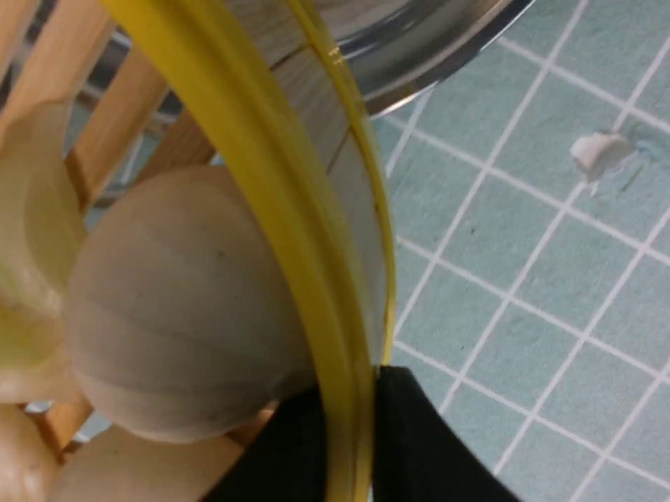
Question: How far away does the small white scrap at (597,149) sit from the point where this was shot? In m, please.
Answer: Around 0.270 metres

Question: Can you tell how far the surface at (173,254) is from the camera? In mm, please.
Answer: Around 89 millimetres

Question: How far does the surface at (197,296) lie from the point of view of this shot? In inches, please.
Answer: Around 3.5 inches

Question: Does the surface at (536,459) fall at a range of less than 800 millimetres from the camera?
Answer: Yes

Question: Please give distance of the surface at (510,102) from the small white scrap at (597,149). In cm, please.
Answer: Around 4.2 centimetres

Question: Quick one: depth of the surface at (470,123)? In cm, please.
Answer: Around 27.9 centimetres

